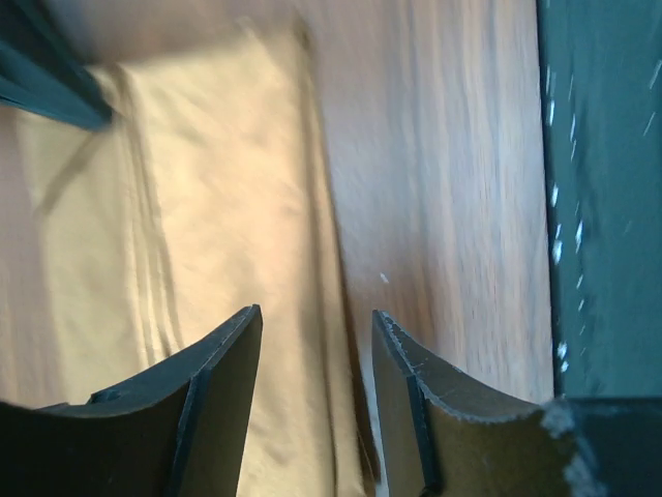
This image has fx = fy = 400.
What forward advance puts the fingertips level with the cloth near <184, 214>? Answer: 78 millimetres more.
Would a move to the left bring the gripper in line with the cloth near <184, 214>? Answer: yep
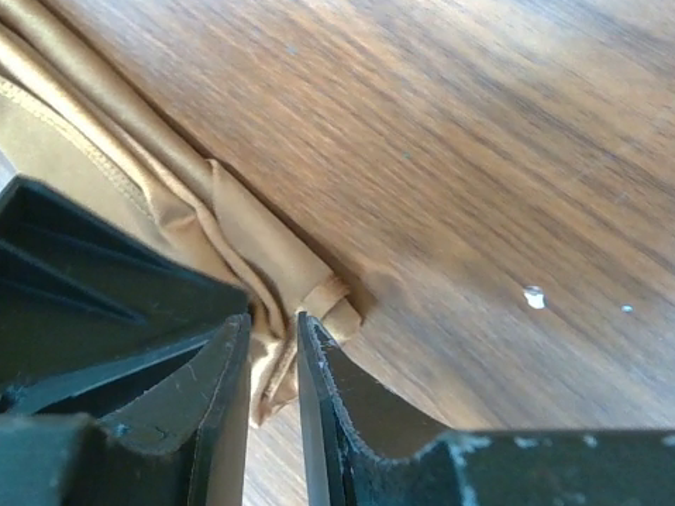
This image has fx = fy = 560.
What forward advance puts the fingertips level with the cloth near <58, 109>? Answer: 113 millimetres more.
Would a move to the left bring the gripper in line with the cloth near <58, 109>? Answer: yep
